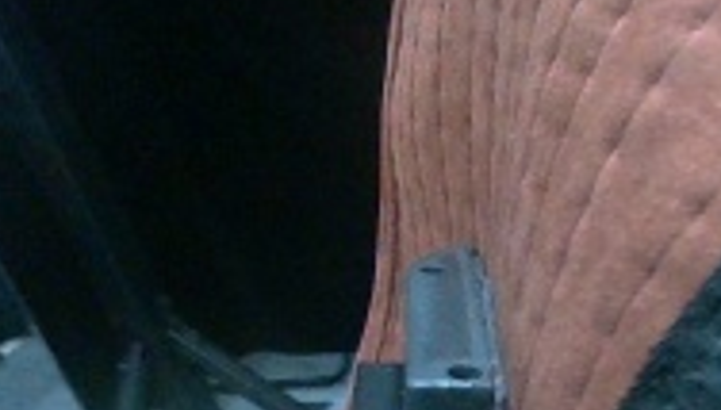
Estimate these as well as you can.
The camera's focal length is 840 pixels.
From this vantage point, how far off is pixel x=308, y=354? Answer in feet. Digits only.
5.7
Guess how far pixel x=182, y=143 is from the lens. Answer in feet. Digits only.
5.1
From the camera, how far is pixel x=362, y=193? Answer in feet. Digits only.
4.9
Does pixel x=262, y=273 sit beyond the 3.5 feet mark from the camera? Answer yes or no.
yes
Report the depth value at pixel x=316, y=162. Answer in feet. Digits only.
4.9
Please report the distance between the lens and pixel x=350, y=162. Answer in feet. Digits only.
4.9
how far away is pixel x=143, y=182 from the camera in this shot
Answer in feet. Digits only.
5.3
